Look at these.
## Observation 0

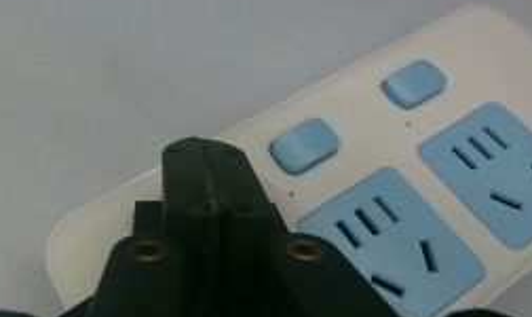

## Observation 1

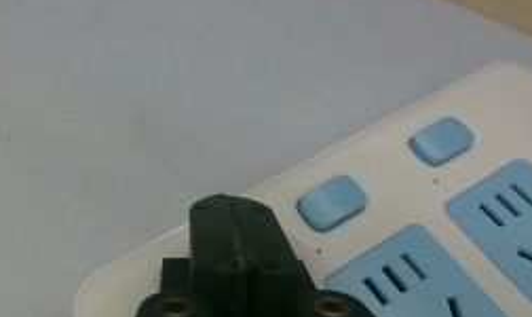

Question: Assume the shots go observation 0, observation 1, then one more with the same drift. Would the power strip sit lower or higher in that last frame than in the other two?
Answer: lower

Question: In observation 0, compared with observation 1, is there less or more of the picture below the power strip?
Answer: more

